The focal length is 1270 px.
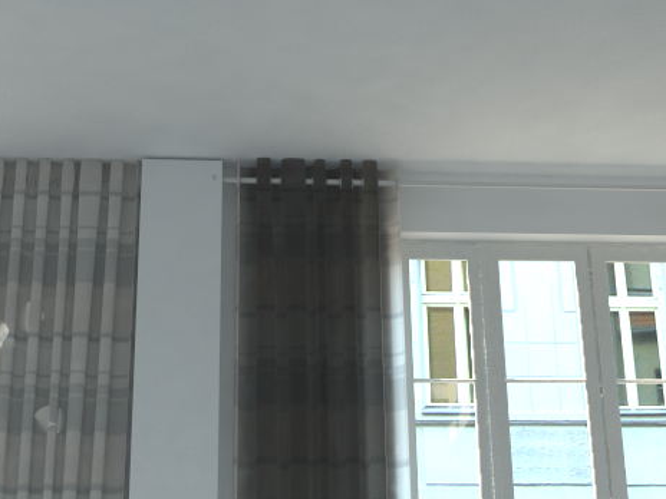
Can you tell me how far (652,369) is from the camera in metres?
6.06

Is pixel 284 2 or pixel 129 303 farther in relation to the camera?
pixel 129 303

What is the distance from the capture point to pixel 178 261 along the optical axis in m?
5.81

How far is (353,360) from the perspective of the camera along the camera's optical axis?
5704 millimetres

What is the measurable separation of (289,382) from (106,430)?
82 centimetres

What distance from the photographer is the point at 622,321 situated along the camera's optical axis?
20.1 ft

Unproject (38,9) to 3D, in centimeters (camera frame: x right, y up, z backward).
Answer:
(-110, 89, -476)

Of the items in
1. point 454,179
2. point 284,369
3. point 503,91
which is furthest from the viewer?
point 454,179

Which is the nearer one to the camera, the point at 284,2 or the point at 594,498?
the point at 284,2

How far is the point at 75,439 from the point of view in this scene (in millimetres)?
5502

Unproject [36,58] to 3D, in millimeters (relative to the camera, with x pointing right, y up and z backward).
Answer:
(-1182, 765, -5106)

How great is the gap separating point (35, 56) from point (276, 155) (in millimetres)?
1330

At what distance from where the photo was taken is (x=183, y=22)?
4864 mm

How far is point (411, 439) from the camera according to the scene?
583cm

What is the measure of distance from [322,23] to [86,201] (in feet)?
5.37

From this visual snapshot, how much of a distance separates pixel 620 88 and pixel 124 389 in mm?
2536

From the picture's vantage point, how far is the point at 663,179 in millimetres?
6306

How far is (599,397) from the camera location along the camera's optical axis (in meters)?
5.98

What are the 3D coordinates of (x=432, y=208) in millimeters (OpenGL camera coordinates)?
(483, 198, -6146)

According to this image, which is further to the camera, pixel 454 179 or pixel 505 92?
pixel 454 179

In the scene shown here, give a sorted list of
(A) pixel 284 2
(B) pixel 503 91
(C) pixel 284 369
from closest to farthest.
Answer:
(A) pixel 284 2 → (B) pixel 503 91 → (C) pixel 284 369

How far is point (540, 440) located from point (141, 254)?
6.66 feet

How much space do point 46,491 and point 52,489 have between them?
0.08ft
